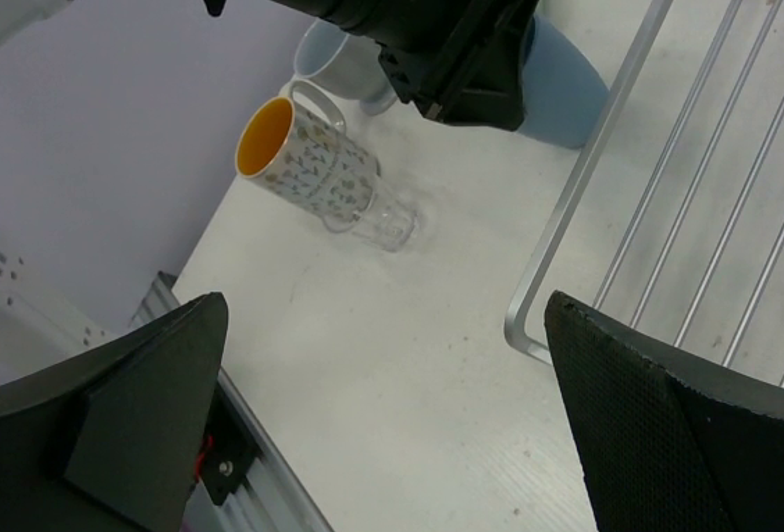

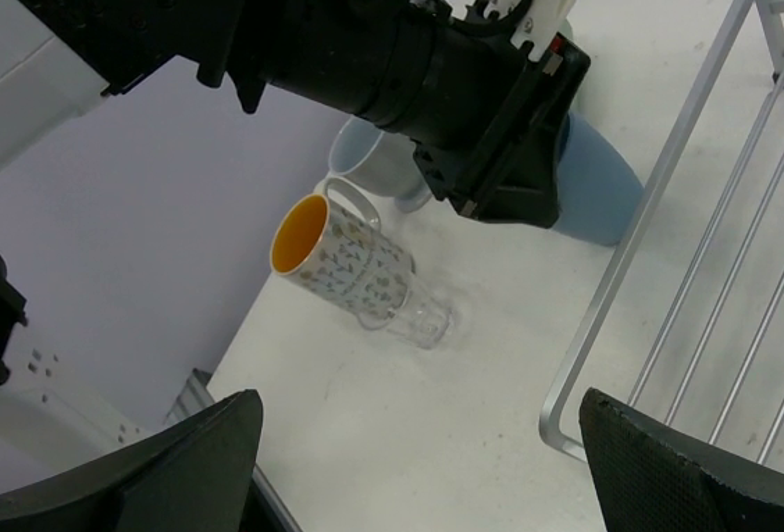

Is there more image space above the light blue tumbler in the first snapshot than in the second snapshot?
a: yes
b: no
b: no
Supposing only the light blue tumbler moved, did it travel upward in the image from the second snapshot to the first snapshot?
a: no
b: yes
b: yes
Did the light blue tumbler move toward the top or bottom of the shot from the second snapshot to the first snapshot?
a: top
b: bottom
a: top
